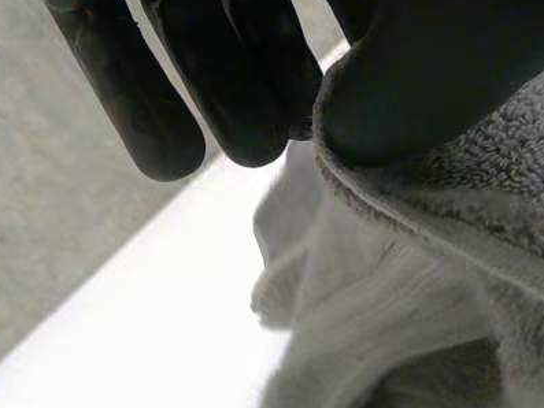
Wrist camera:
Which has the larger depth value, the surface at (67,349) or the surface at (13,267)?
the surface at (13,267)
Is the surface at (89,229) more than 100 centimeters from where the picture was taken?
no
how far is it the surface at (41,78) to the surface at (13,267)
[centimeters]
around 22 centimeters
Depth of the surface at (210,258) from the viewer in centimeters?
around 49 centimeters
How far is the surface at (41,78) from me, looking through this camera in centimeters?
around 63 centimeters
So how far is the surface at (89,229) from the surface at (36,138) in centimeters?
around 12 centimeters
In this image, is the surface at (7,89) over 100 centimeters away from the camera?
no
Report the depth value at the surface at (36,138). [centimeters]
around 63 centimeters
